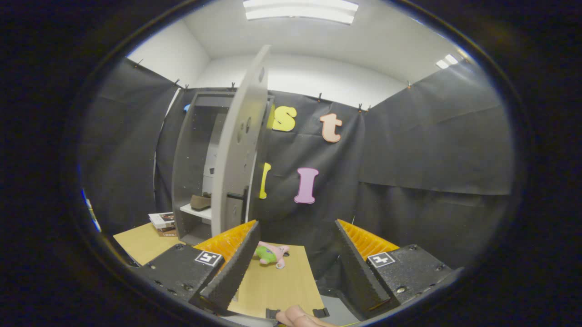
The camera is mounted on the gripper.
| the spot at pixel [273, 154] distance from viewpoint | 1.10 m |
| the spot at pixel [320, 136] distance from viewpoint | 1.12 m |
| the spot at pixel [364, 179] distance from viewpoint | 1.02 m |
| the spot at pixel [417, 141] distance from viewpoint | 0.57 m |
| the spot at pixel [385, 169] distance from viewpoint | 0.82 m |
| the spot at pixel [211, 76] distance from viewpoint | 1.20 m |
